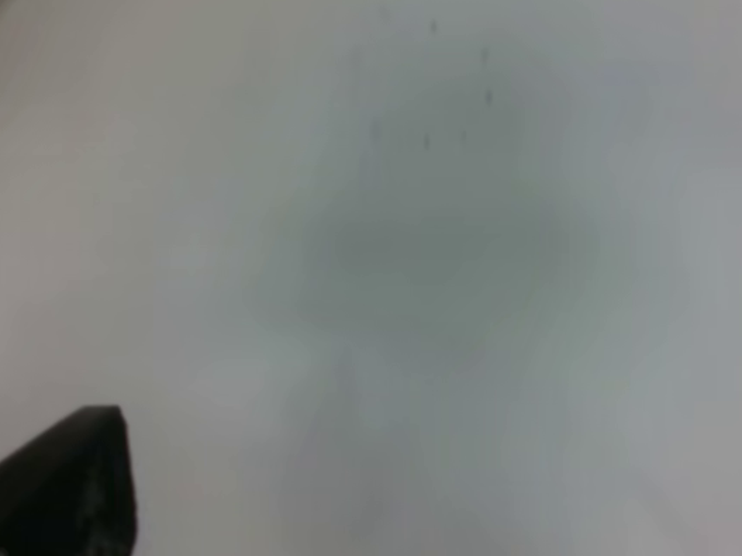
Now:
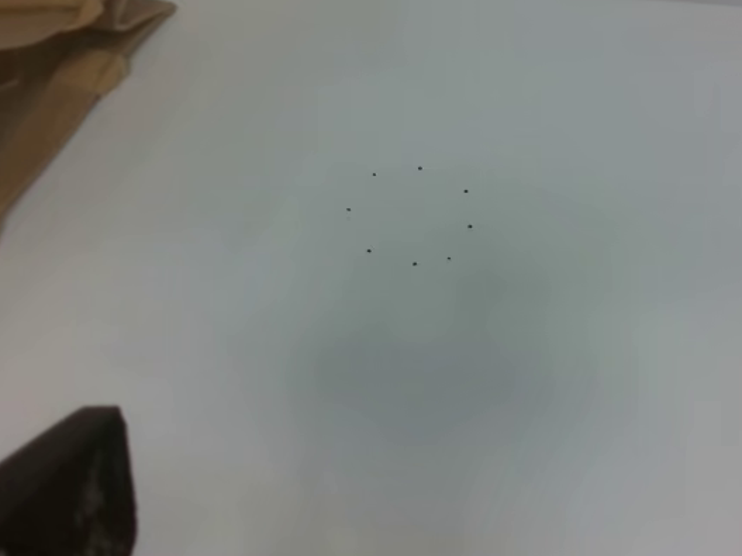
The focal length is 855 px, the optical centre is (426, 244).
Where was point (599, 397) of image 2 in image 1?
[624, 282]
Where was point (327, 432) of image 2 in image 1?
[332, 322]
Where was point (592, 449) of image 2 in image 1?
[614, 339]
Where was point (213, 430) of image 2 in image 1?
[211, 319]
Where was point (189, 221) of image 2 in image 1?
[175, 84]
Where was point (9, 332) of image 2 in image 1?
out of view
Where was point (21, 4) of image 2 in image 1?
out of view
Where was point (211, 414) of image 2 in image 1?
[209, 302]
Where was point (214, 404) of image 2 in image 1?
[211, 291]
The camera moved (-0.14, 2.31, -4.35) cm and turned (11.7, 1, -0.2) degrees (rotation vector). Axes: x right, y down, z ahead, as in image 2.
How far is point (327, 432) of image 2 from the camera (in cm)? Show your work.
In image 1: (332, 322)
Lens distortion: small
Without the rotation = (332, 322) rotated by (-11.7, -1, 0.2) degrees = (312, 504)
Parallax in y = 504 − 432 = 72 px
Pixels from centre = 504 − 244 = 260 px
Depth = (focal length × move down − pixels from centre × move ahead) ÷ parallax = (855 × 2.31 − 260 × (-4.35)) ÷ 72 = (1975.05 − (-1131)) ÷ 72 = 3106.05 ÷ 72 = 43.1 cm
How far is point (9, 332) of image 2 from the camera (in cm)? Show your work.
In image 1: out of view, so can't triangulate
Estimated depth ≈ 46.1 cm
